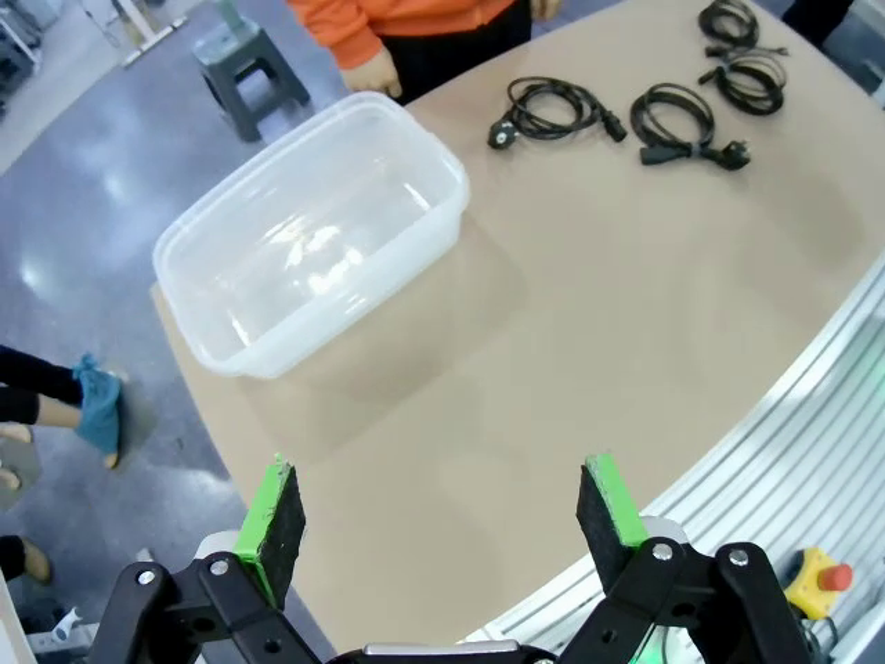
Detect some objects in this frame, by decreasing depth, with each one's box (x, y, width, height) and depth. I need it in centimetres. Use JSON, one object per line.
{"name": "gray plastic stool", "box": [194, 19, 116, 122], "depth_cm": 153.2}
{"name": "black power cable", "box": [488, 76, 138, 73], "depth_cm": 63.4}
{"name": "black power cable", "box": [698, 50, 89, 66], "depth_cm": 62.4}
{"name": "clear plastic bin", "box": [153, 93, 316, 285], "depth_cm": 61.0}
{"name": "black power cable", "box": [631, 83, 118, 89], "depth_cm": 58.3}
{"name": "red emergency stop button", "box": [817, 564, 36, 28], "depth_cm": 42.7}

